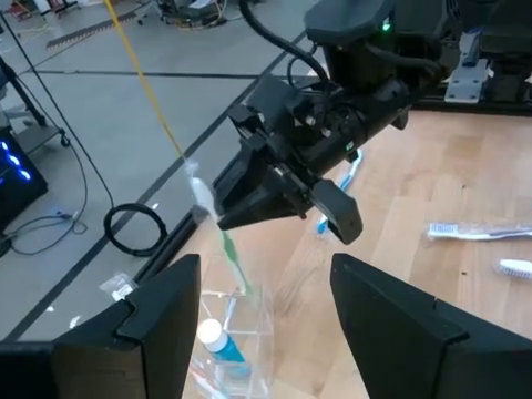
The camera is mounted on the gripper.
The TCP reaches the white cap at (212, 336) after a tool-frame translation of 27 millimetres left, 159 millimetres down and 156 millimetres forward.
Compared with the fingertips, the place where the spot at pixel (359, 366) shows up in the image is lower.
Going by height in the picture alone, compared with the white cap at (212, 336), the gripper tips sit higher.
